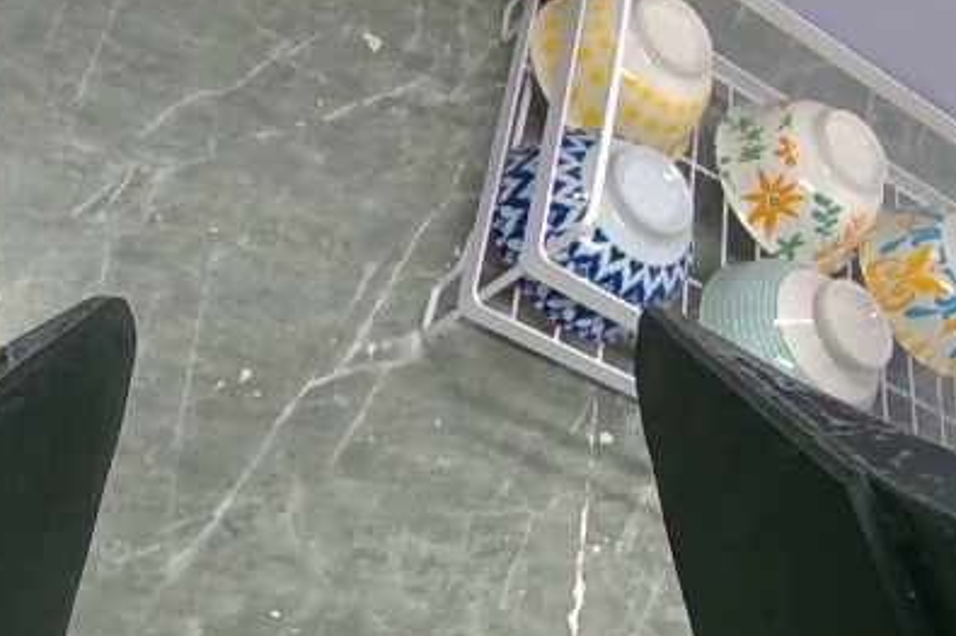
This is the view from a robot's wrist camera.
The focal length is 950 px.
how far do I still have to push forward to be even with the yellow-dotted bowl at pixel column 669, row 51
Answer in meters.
0.324
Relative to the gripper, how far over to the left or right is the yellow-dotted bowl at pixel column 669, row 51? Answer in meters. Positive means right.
+0.150
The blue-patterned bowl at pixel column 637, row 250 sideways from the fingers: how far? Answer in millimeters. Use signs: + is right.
+114
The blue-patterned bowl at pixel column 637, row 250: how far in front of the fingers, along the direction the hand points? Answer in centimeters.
19.5
